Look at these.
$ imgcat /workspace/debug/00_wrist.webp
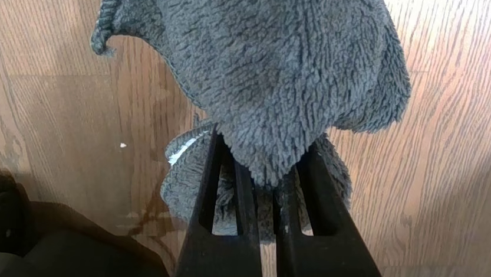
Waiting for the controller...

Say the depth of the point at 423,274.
606 mm
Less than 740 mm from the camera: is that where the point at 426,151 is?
yes
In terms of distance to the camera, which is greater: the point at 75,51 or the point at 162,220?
the point at 162,220
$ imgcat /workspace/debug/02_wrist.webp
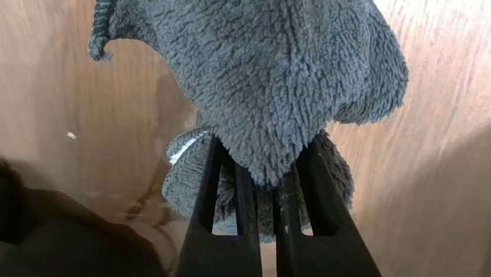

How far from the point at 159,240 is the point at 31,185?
199 mm
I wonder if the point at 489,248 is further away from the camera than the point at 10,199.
yes
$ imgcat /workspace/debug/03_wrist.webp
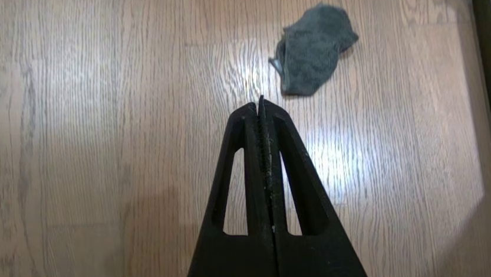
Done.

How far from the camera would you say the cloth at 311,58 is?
610 mm
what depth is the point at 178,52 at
654 mm
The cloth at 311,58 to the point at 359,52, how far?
103 mm
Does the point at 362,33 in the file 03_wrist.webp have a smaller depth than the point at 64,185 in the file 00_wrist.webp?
no
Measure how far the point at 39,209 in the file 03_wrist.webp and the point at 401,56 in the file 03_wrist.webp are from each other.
666 mm
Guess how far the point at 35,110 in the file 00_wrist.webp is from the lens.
456 mm
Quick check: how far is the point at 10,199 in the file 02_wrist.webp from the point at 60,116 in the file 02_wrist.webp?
137 mm
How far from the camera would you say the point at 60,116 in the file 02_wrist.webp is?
469 mm
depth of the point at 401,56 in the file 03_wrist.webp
659 mm
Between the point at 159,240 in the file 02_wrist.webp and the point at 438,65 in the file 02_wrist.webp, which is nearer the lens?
the point at 438,65 in the file 02_wrist.webp
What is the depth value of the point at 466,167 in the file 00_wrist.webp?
518 mm
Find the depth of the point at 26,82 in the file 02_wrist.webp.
445 mm
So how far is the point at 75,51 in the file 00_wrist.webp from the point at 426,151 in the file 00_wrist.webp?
452 mm
